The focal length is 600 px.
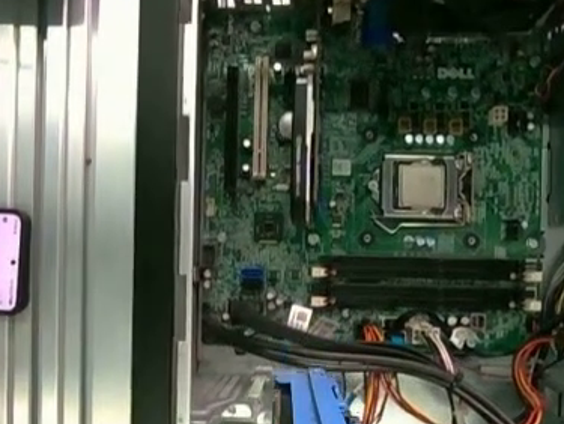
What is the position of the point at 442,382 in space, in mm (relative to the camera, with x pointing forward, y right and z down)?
(357, 99, 105)

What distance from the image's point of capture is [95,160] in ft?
1.525

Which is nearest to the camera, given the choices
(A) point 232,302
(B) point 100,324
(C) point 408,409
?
(C) point 408,409

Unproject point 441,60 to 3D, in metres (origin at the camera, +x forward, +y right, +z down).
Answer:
(0.441, 0.115, -0.108)

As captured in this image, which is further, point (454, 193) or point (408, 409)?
point (454, 193)

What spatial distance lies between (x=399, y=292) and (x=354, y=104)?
139 mm

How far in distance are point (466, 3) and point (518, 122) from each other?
110 millimetres

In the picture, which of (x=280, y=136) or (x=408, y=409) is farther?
(x=280, y=136)

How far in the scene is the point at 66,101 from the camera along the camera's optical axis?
1.530ft

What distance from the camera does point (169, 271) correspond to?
27.6cm

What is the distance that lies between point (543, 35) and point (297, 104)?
0.663 feet

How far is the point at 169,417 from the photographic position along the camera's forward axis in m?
0.269

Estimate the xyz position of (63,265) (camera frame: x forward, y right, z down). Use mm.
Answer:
(454, -167, 41)

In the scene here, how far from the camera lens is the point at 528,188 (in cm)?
42.9

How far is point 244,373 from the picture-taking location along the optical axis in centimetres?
42.4

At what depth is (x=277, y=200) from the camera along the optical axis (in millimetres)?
433

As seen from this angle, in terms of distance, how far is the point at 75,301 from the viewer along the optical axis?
0.449 metres

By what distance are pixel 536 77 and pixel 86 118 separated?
1.100 ft

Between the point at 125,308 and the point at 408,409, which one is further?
the point at 125,308

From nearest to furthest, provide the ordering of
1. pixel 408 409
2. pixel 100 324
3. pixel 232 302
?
pixel 408 409 < pixel 232 302 < pixel 100 324

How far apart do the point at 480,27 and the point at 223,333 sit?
0.838 feet

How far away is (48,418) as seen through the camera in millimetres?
441

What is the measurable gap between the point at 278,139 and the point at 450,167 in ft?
0.405
